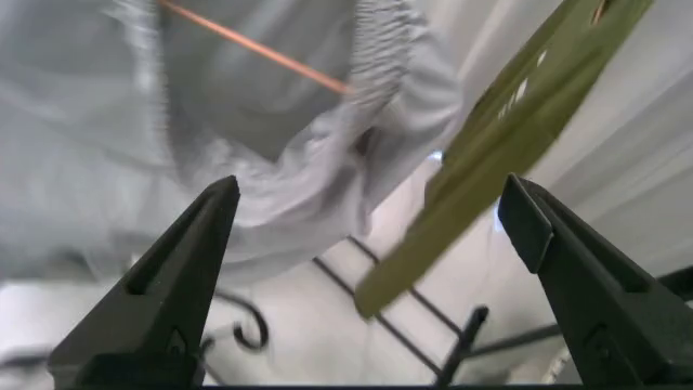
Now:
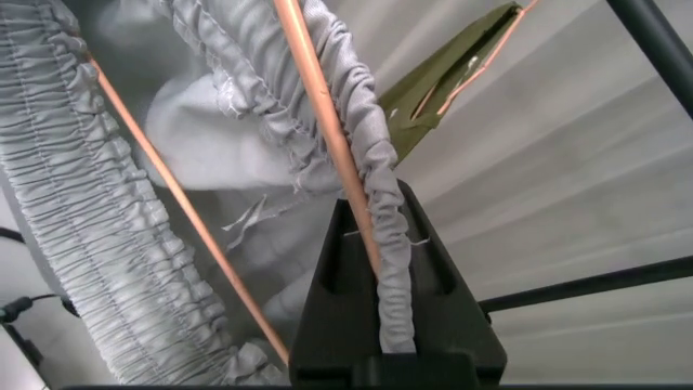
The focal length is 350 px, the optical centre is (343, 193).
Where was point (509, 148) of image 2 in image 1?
[671, 80]
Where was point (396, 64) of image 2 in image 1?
[496, 32]
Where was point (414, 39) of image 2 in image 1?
out of view
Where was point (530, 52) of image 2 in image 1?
out of view
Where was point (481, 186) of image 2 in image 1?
[638, 136]
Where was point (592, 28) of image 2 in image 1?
out of view
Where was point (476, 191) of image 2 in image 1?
[633, 143]
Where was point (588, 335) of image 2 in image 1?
out of view
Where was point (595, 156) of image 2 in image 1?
out of view
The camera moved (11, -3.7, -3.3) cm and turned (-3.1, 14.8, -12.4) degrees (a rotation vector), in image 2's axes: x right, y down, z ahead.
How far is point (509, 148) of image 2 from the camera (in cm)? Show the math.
Match in image 1: (671, 80)
Lens distortion: too large to triangulate
Estimated depth ≈ 101.7 cm
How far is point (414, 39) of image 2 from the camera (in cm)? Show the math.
Match in image 1: out of view, so can't triangulate
Estimated depth ≈ 108.5 cm
